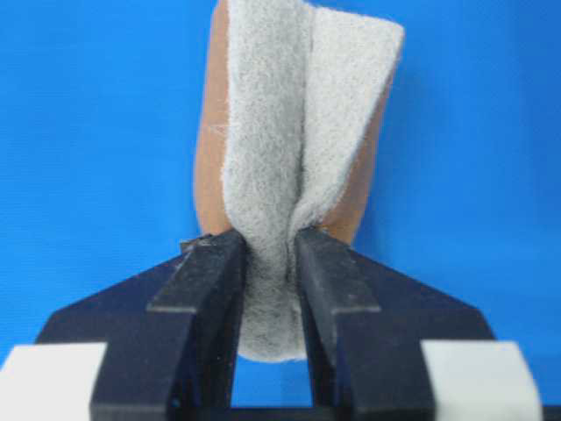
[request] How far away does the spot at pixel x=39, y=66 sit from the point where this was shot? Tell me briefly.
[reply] Estimated at 0.184 m.
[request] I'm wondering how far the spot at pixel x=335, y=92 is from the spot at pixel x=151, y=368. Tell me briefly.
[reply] roughly 0.106 m
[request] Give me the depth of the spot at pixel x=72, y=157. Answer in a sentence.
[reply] I'd estimate 0.184 m.
